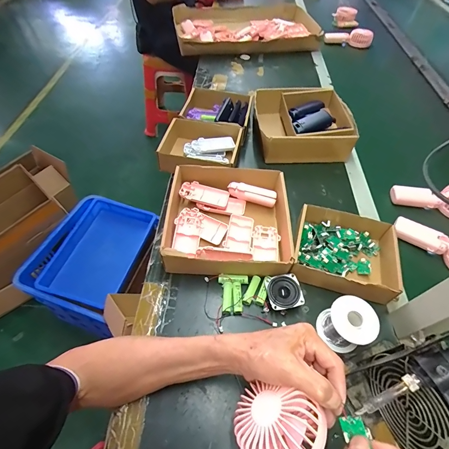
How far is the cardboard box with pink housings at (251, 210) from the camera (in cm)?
51.6
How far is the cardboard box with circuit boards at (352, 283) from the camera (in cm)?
48.7
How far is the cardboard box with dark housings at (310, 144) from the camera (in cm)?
69.2
